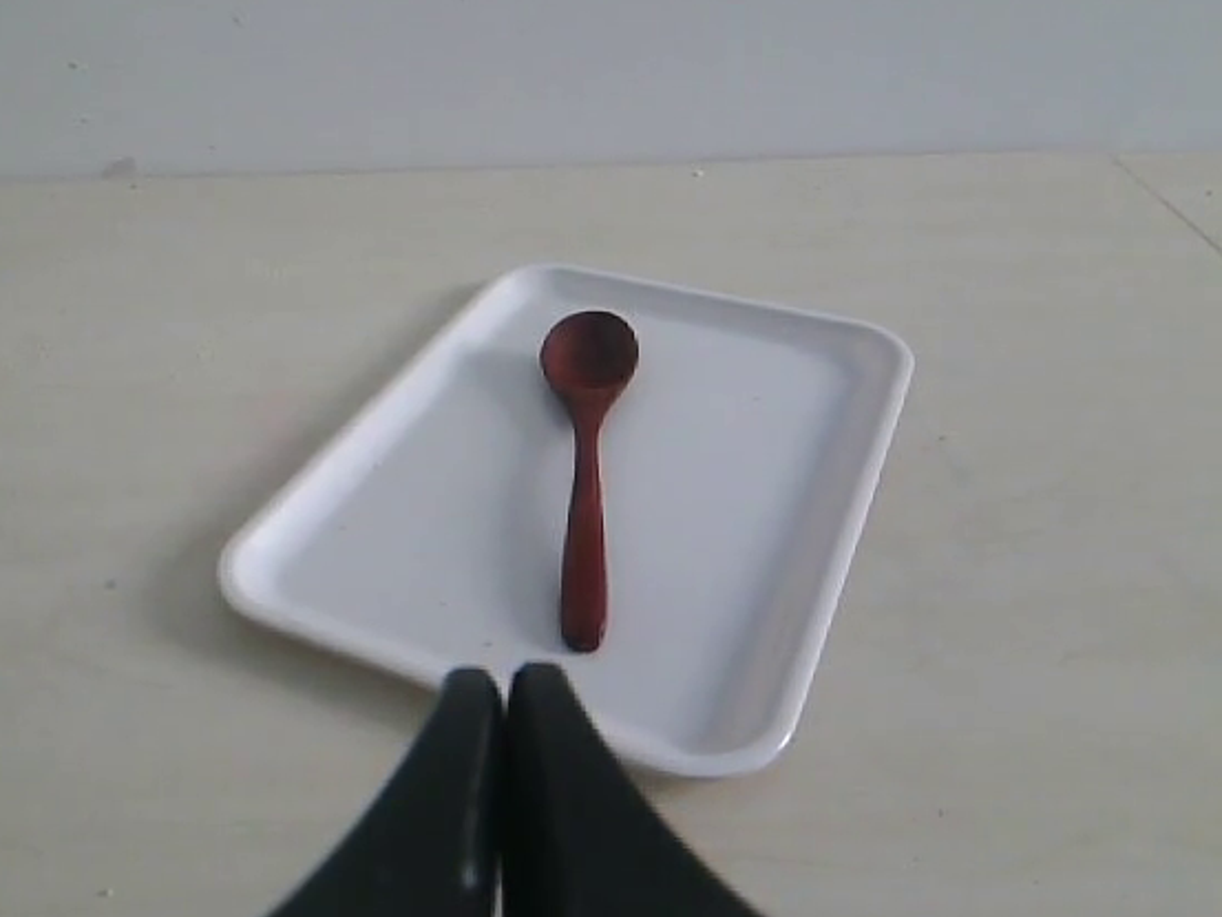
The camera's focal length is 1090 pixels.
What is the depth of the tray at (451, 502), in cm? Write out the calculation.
Real size ≈ 19.9 cm
Edges: (357, 413), (848, 575)
Size in the image = √((848 - 357)² + (575 - 413)²) = 517 px
Depth = focal length × real size / size in the image = 1090 × 19.9 / 517 = 42.0 cm
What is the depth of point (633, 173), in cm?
65.0
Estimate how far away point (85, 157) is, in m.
0.649
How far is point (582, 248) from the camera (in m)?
0.575
